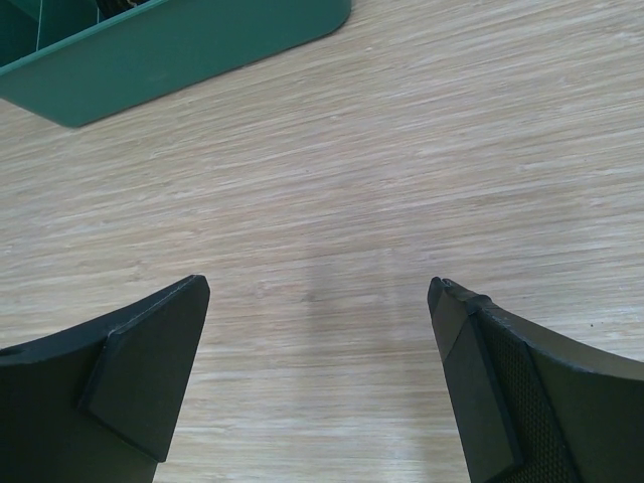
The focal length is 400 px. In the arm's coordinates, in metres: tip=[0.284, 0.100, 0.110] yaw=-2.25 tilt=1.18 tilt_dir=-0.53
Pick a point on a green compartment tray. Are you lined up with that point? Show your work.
Green compartment tray: at (74, 67)
Where the gripper would land, going straight down: (373, 313)
Offset right in the picture ≈ -0.198 m
Offset up in the picture ≈ 0.173 m
Picture right, in the arm's axes = (cos(yaw), sin(yaw)) = (cos(-2.25), sin(-2.25)) = (-0.628, -0.778)
Picture up, in the arm's axes = (-sin(yaw), cos(yaw)) = (0.778, -0.628)
Move = offset right * picture right + offset up * picture up = -0.198 * (-0.628, -0.778) + 0.173 * (0.778, -0.628) = (0.259, 0.045) m
New position = tip + move = (0.284, 0.100) + (0.259, 0.045) = (0.543, 0.145) m
Length of the move = sqrt(0.259^2 + 0.045^2) = 0.263 m
Lined up (within 0.02 m)? 0.263 >= 0.02, so no
